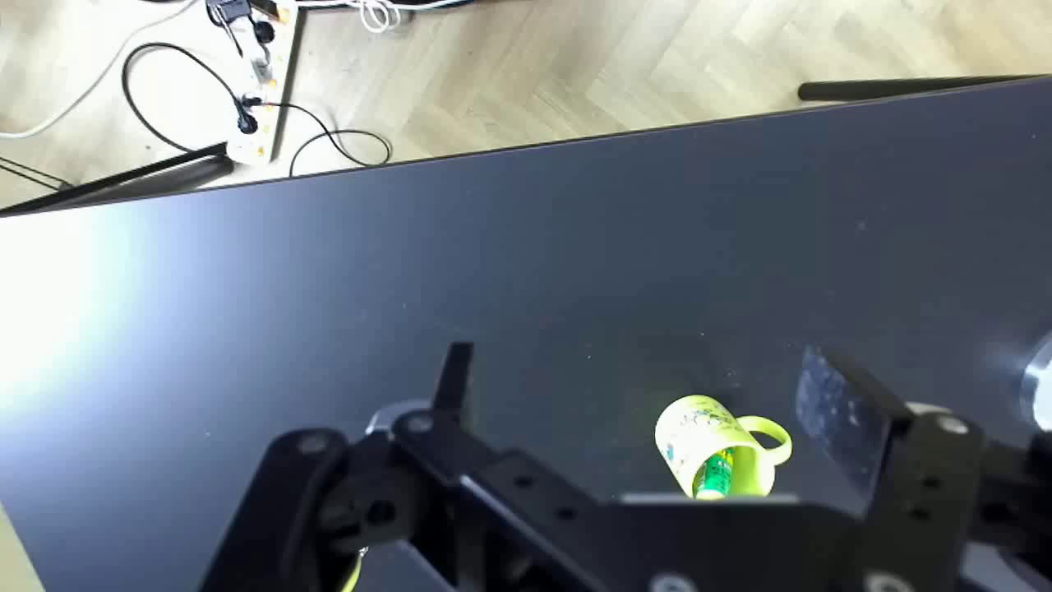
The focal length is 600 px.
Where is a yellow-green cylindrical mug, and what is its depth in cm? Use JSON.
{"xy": [699, 428], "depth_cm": 59.2}
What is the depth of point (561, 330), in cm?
60.0
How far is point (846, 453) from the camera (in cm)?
13.8
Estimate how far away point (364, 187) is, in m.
0.529
